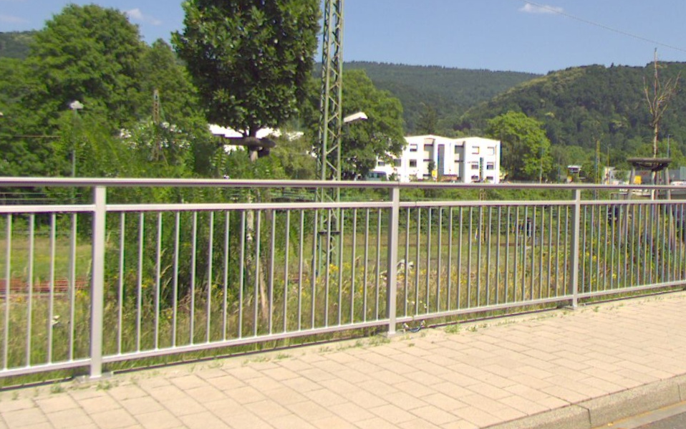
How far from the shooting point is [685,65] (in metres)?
11.2

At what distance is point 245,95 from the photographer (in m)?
7.35

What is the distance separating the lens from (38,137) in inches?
3062

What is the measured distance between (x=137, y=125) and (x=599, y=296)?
584 centimetres

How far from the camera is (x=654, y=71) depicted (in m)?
11.0

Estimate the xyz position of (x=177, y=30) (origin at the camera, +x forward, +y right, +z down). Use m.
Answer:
(7.52, -1.70, -1.85)

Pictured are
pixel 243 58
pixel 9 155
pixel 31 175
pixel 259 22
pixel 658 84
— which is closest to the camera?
pixel 31 175

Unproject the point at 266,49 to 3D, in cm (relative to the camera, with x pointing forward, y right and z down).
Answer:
(722, -77, -160)

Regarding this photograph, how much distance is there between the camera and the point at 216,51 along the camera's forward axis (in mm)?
7433

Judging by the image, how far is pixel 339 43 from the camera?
22.8 meters

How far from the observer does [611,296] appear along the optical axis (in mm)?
8167

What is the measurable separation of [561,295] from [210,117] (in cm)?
410

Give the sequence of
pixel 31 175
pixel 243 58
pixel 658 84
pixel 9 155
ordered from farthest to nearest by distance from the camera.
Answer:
1. pixel 9 155
2. pixel 658 84
3. pixel 243 58
4. pixel 31 175

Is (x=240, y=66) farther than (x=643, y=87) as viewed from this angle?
No

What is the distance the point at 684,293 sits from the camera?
27.4 ft

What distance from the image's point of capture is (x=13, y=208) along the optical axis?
4664 millimetres

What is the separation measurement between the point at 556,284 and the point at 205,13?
468 cm

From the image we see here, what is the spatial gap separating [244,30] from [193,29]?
601mm

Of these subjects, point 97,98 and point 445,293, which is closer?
point 445,293

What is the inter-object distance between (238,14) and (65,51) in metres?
81.3

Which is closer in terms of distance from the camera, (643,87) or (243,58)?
(243,58)

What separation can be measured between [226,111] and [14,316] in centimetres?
270

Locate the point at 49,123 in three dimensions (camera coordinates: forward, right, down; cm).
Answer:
(7767, -3069, -931)
